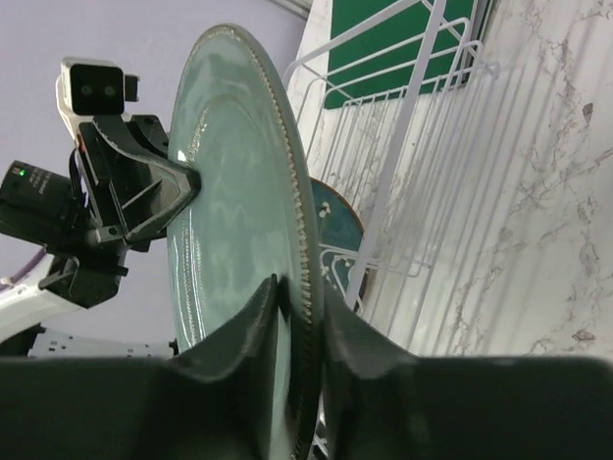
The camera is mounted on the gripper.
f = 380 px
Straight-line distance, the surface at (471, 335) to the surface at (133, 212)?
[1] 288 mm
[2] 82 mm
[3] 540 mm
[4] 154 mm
[1] 288 mm

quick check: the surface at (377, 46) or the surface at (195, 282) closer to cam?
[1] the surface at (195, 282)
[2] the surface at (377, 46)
[1] the surface at (195, 282)

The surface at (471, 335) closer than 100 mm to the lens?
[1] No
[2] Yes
[1] No

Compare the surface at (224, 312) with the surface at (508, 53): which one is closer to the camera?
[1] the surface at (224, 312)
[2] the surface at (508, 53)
[1] the surface at (224, 312)

